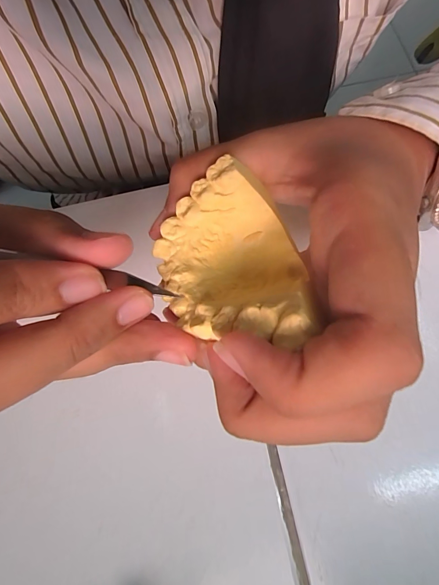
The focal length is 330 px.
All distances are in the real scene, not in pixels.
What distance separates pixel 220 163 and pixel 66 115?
13.1cm

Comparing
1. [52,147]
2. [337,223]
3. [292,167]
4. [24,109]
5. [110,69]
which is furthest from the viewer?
[52,147]

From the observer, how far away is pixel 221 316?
0.088 m

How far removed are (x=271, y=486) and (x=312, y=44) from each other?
282 mm

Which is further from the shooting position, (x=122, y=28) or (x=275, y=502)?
(x=275, y=502)

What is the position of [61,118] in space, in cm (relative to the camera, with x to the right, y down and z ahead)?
(-8.9, -10.0, 18.2)

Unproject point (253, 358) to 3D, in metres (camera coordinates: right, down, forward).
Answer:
(0.007, 0.013, 0.071)

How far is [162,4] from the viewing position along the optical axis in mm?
150

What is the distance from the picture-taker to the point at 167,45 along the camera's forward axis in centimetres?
15.4

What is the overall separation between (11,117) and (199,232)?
0.468ft

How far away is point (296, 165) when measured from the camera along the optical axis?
4.16 inches

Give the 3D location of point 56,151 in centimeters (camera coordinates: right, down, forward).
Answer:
(-9.8, -8.7, 19.6)

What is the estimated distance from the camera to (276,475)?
16.7cm

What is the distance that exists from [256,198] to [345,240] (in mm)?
37

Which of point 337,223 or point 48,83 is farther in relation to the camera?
point 48,83

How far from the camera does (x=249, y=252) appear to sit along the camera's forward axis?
0.110m

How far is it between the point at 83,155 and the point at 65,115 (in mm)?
26

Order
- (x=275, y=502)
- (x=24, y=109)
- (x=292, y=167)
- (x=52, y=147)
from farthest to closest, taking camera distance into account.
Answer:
(x=275, y=502)
(x=52, y=147)
(x=24, y=109)
(x=292, y=167)

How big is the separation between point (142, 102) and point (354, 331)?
16.3cm

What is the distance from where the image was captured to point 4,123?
0.173 metres

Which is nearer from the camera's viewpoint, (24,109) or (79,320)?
(79,320)

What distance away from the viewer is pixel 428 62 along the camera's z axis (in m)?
0.646

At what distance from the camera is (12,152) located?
0.192 m
